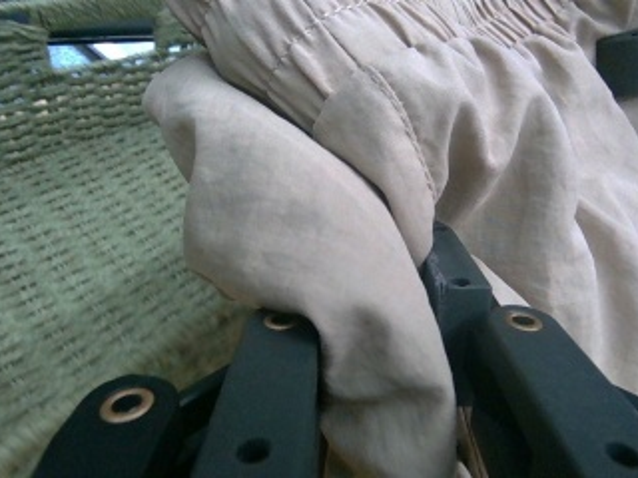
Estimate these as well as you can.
How far does the basket wall at column 22, row 247 lie from the point of view of this shot? No need to be exact. Don't use digits.
Answer:
Twenty-nine centimetres.
Compare the depth of the surface at column 204, row 146 and the surface at column 150, row 226. Which is farther?
Answer:
The surface at column 150, row 226.
If I'm looking through this camera, how far away is the surface at column 4, row 168? No need to be exact. Don't use digits.
Answer:
Thirty-three centimetres.
What distance is the surface at column 405, row 365 from the camera at? No need to be exact. Don't use digits.
Answer:
Seven centimetres.
What distance separates the surface at column 425, row 238 from the camera? No need to be exact. Don't use digits.
Answer:
Nine centimetres.
